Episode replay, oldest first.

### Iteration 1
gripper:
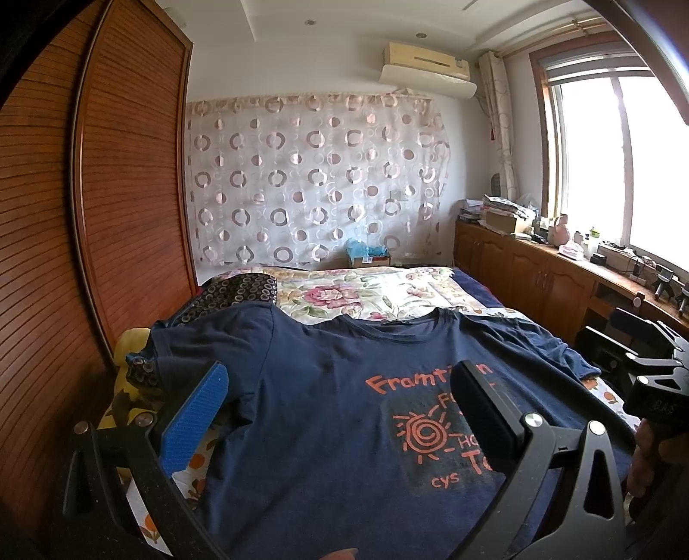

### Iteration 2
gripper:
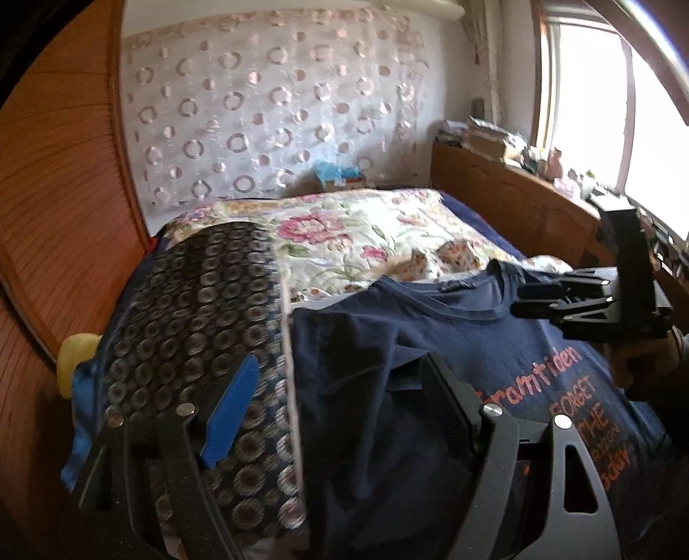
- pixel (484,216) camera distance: 1499 millimetres
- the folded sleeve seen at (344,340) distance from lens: 226 millimetres
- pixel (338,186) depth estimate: 1575 millimetres
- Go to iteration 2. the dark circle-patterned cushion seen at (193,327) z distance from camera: 167 millimetres
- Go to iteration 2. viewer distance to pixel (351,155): 1690 millimetres
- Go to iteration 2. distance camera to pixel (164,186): 1443 millimetres
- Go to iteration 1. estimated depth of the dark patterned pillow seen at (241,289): 421 millimetres
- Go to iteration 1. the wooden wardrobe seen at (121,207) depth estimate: 586 millimetres
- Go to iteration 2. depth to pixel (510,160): 1244 millimetres
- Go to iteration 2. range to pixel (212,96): 1186 millimetres
